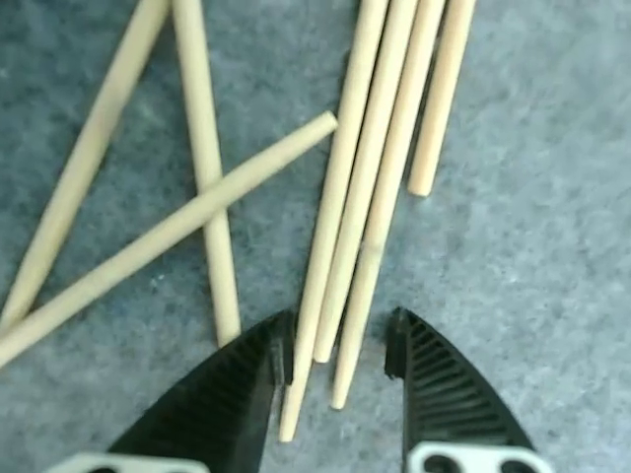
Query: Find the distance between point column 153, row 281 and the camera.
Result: The depth of point column 153, row 281 is 12.6 centimetres.
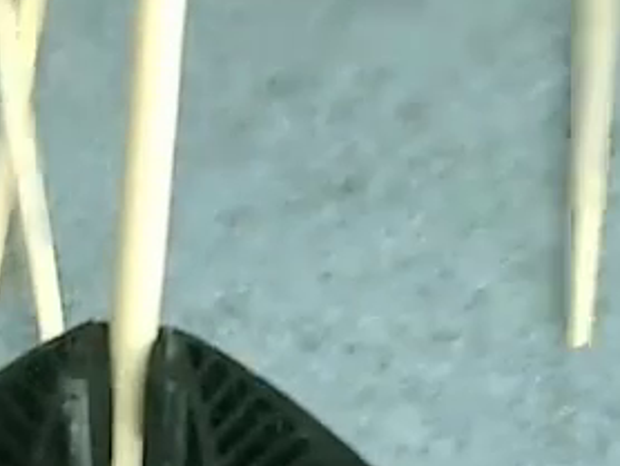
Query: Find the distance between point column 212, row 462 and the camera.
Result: The depth of point column 212, row 462 is 10.6 centimetres.
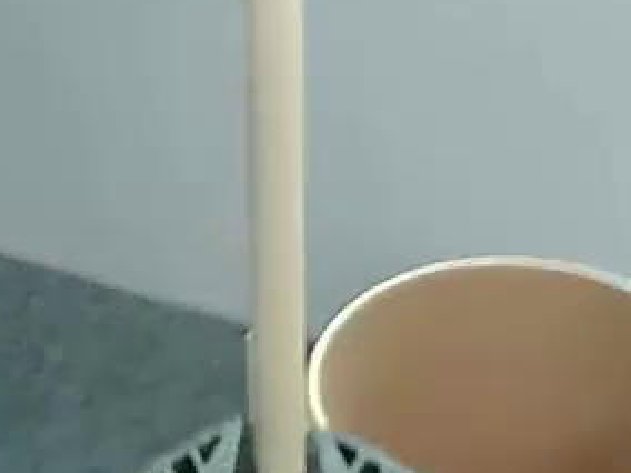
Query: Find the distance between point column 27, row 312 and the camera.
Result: The depth of point column 27, row 312 is 60.1 centimetres.
